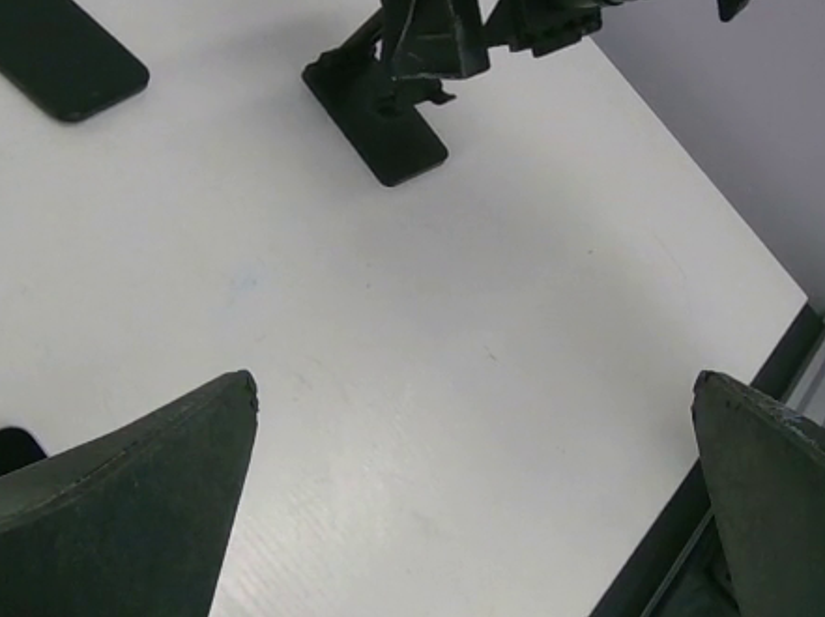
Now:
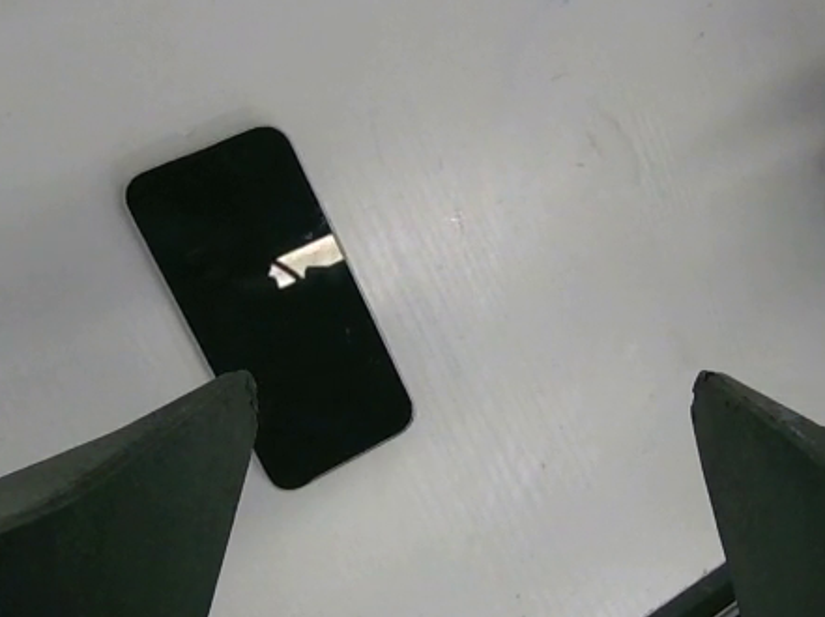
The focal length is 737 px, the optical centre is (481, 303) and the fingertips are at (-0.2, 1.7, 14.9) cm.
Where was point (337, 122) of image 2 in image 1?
[74, 411]
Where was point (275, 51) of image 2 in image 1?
[9, 368]
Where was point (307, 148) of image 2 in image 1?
[50, 435]
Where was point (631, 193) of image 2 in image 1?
[346, 412]
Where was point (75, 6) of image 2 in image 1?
out of view
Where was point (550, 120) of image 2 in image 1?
[263, 371]
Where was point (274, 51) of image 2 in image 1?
[7, 368]
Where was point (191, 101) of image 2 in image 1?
out of view
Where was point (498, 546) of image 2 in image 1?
out of view
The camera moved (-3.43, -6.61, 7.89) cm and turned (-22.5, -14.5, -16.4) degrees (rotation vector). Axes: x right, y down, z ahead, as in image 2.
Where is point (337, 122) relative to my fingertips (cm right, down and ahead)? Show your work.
Match in image 1: (74, 411)
Lens distortion: small
Corrected for the turn = (74, 411) rotated by (22.5, 14.5, 16.4) degrees = (306, 34)
Disparity in y = 34 - 122 = -88 px
Pixels from centre = 34 - 303 = -269 px
Depth = (focal length * move down - pixels from centre * move ahead) / disparity = (737 * (-6.61) - (-269) * 7.89) / (-88) = (-4871.57 - (-2122.41)) / (-88) = -2749.16 / (-88) = 31.2 cm
Right of the camera = (x - centre x) * depth / focal length = (337 - 481) * 31.2 / 737 = -6.1 cm
Down from the camera = (y - centre y) * depth / focal length = (122 - 303) * 31.2 / 737 = -7.7 cm
From the fingertips = (right, down, depth) - fingertips = (-6.1, -7.7, 31.2) - (-0.2, 1.7, 14.9) = (-5.9, -9.4, 16.3) cm
Between the fingers? no
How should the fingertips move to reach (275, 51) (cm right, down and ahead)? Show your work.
Match in image 1: (9, 368)
Lens distortion: small
Corrected for the turn = (9, 368) rotated by (22.5, 14.5, 16.4) degrees = (257, -24)
Disparity in y = -24 - 51 = -75 px
Pixels from centre = -24 - 303 = -327 px
Depth = (focal length * move down - pixels from centre * move ahead) / disparity = (737 * (-6.61) - (-327) * 7.89) / (-75) = (-4871.57 - (-2580.03)) / (-75) = -2291.54 / (-75) = 30.6 cm
Right of the camera = (x - centre x) * depth / focal length = (275 - 481) * 30.6 / 737 = -8.6 cm
Down from the camera = (y - centre y) * depth / focal length = (51 - 303) * 30.6 / 737 = -10.5 cm
From the fingertips = (right, down, depth) - fingertips = (-8.6, -10.5, 30.6) - (-0.2, 1.7, 14.9) = (-8.4, -12.2, 15.7) cm
Between the fingers? no
